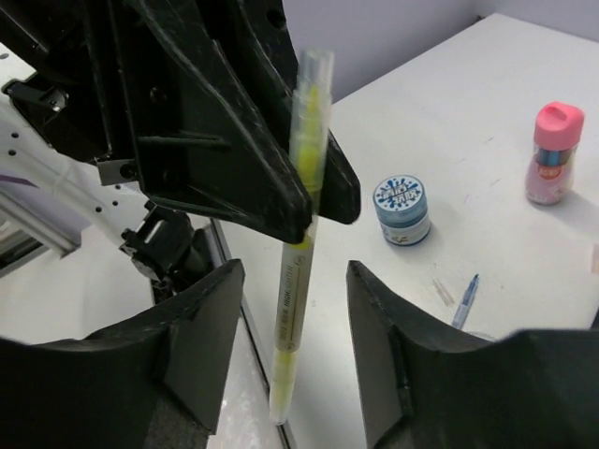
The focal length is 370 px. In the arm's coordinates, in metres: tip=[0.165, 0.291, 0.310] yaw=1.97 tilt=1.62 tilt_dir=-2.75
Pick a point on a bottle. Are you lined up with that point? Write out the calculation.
Bottle: at (551, 154)
Spot straight below the gripper: (293, 268)
Gap right in the image ≈ 0.209 m
Gap up in the image ≈ 0.233 m
Image right, in the arm's axes = (cos(yaw), sin(yaw)) = (cos(1.97), sin(1.97)) = (-0.389, 0.921)
Image up, in the arm's axes = (-sin(yaw), cos(yaw)) = (-0.921, -0.389)
Move = gap right × image right + gap up × image up = 0.209 × (-0.389, 0.921) + 0.233 × (-0.921, -0.389) = (-0.296, 0.102) m
Goal = tip + move = (0.165, 0.291) + (-0.296, 0.102) = (-0.131, 0.393) m
Length of the move = √((-0.296)² + 0.102²) = 0.313 m
Lined up (within 0.02 m)? 0.313 ≥ 0.02, so no
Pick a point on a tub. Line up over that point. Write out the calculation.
Tub: at (403, 210)
Spot straight below the gripper: (293, 268)
Gap right in the image ≈ 0.046 m
Gap up in the image ≈ 0.218 m
Image right, in the arm's axes = (cos(yaw), sin(yaw)) = (cos(1.97), sin(1.97)) = (-0.389, 0.921)
Image up, in the arm's axes = (-sin(yaw), cos(yaw)) = (-0.921, -0.389)
Move = gap right × image right + gap up × image up = 0.046 × (-0.389, 0.921) + 0.218 × (-0.921, -0.389) = (-0.219, -0.042) m
Goal = tip + move = (0.165, 0.291) + (-0.219, -0.042) = (-0.054, 0.249) m
Length of the move = √((-0.219)² + (-0.042)²) = 0.223 m
Already lined up (within 0.02 m)? 0.223 ≥ 0.02, so no
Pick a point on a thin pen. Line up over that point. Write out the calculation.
Thin pen: at (464, 301)
Spot straight below the gripper: (293, 268)
Gap right in the image ≈ 0.087 m
Gap up in the image ≈ 0.126 m (measured parallel to the ground, though from here the point appears below the landing spot)
Image right, in the arm's axes = (cos(yaw), sin(yaw)) = (cos(1.97), sin(1.97)) = (-0.389, 0.921)
Image up, in the arm's axes = (-sin(yaw), cos(yaw)) = (-0.921, -0.389)
Move = gap right × image right + gap up × image up = 0.087 × (-0.389, 0.921) + 0.126 × (-0.921, -0.389) = (-0.150, 0.031) m
Goal = tip + move = (0.165, 0.291) + (-0.150, 0.031) = (0.015, 0.322) m
Length of the move = √((-0.150)² + 0.031²) = 0.153 m
Already lined up (within 0.02 m)? 0.153 ≥ 0.02, so no
